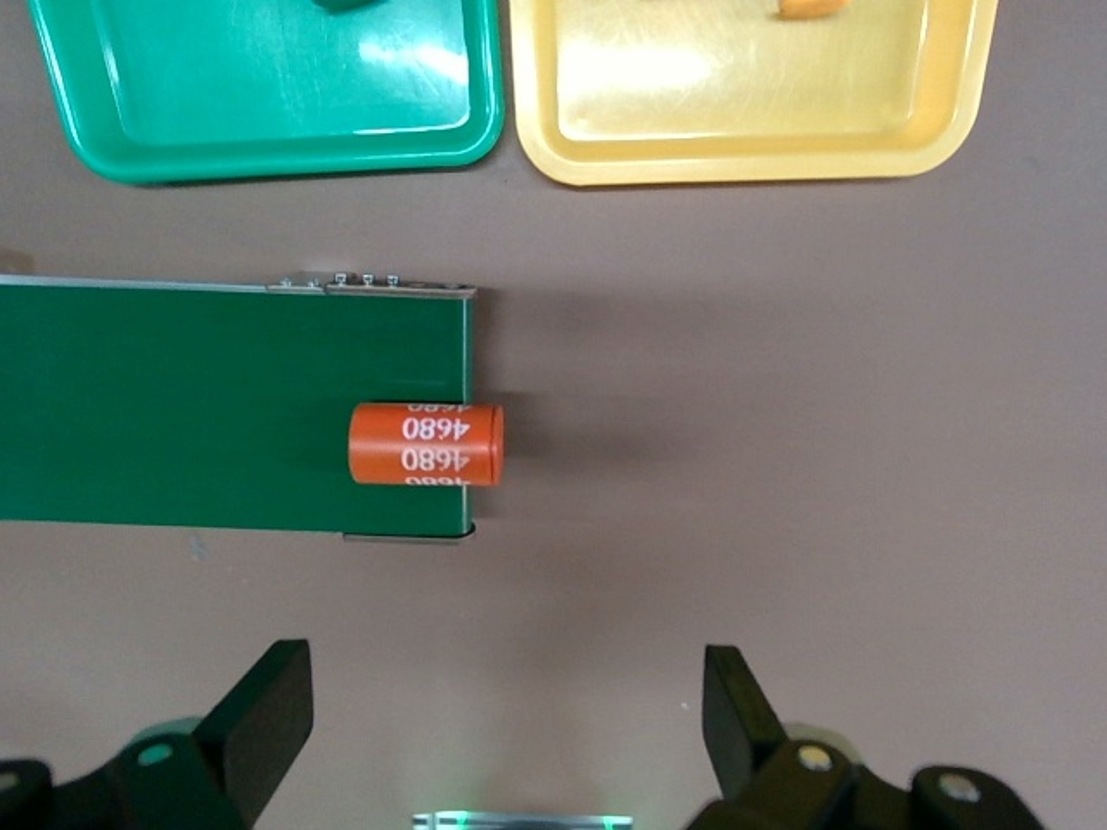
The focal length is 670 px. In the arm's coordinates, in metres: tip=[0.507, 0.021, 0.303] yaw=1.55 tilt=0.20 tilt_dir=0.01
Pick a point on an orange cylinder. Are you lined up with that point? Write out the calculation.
Orange cylinder: pixel (440, 445)
Where the gripper would land: (534, 365)
Offset right in the picture ~ -0.051 m
Offset up in the picture ~ -0.020 m
Picture right, in the arm's axes = (cos(yaw), sin(yaw)) = (cos(1.55), sin(1.55)) = (0.021, 1.000)
Picture up, in the arm's axes = (-sin(yaw), cos(yaw)) = (-1.000, 0.021)
Move = offset right * picture right + offset up * picture up = -0.051 * (0.021, 1.000) + (-0.020) * (-1.000, 0.021) = (0.019, -0.051) m
Target = tip + move = (0.507, 0.021) + (0.019, -0.051) = (0.526, -0.030) m
Length of the move = sqrt(0.019**2 + (-0.051)**2) = 0.054 m
Lined up (within 0.02 m)? 0.054 >= 0.02, so no
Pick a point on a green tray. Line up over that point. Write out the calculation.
Green tray: pixel (182, 90)
Where the gripper would land: (534, 365)
Offset right in the picture ~ -0.206 m
Offset up in the picture ~ 0.174 m
Picture right, in the arm's axes = (cos(yaw), sin(yaw)) = (cos(1.55), sin(1.55)) = (0.021, 1.000)
Picture up, in the arm's axes = (-sin(yaw), cos(yaw)) = (-1.000, 0.021)
Move = offset right * picture right + offset up * picture up = -0.206 * (0.021, 1.000) + 0.174 * (-1.000, 0.021) = (-0.178, -0.202) m
Target = tip + move = (0.507, 0.021) + (-0.178, -0.202) = (0.329, -0.181) m
Length of the move = sqrt((-0.178)**2 + (-0.202)**2) = 0.269 m
Lined up before the move (within 0.02 m)? 0.269 >= 0.02, so no
